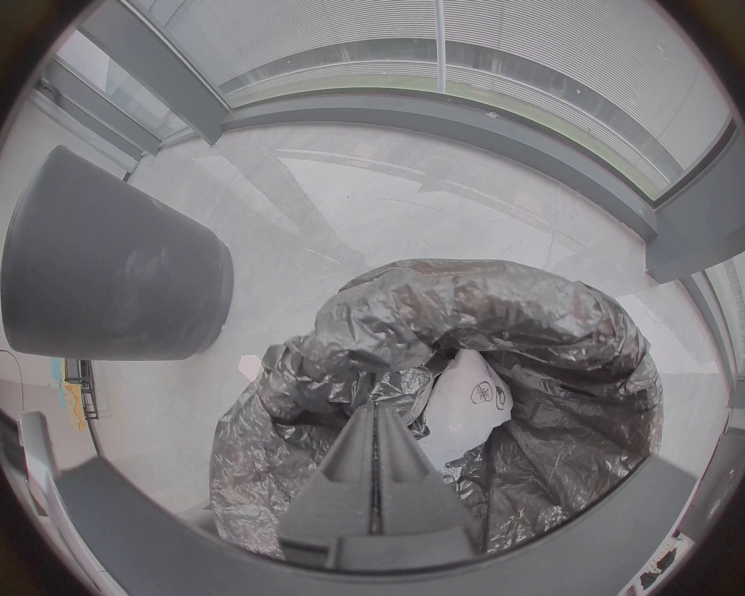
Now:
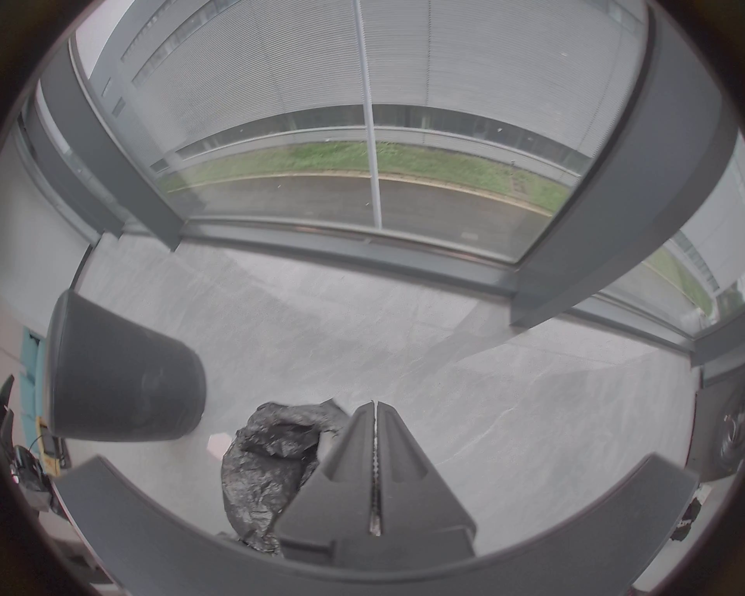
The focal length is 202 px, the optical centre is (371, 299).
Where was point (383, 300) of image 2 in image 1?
[514, 191]
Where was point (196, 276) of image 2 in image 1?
[238, 159]
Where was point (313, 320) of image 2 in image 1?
[409, 200]
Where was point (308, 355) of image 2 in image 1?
[399, 248]
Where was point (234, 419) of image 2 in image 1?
[267, 335]
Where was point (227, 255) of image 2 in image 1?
[281, 132]
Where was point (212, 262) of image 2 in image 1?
[260, 143]
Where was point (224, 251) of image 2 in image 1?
[278, 129]
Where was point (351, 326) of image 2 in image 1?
[470, 216]
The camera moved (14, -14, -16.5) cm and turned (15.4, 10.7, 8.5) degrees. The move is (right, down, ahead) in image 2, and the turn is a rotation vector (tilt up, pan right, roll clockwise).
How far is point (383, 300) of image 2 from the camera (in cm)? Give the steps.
Same point in image 1: (514, 191)
Lens distortion: too large to triangulate
Depth by eye ≈ 54.5 cm
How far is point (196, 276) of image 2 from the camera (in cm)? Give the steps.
Same point in image 1: (238, 159)
Lens distortion: too large to triangulate
Depth by eye ≈ 64.9 cm
